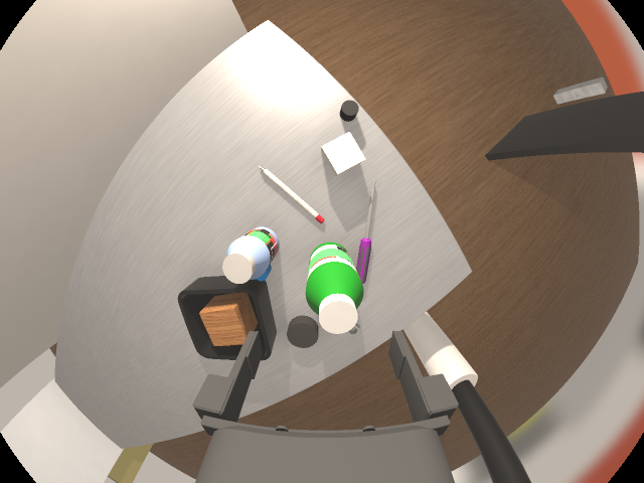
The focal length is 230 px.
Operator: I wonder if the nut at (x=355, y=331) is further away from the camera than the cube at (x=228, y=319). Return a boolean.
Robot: true
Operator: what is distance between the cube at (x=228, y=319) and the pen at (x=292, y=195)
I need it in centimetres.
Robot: 17.6 cm
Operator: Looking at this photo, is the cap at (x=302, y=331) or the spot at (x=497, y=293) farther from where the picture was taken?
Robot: the spot at (x=497, y=293)
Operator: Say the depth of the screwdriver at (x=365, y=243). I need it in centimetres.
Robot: 29.2 cm
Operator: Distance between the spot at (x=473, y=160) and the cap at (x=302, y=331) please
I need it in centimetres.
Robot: 133.4 cm
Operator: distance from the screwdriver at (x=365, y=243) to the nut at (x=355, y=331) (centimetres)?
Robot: 13.9 cm
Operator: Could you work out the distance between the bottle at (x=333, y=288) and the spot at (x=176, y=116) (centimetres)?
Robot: 32.6 cm
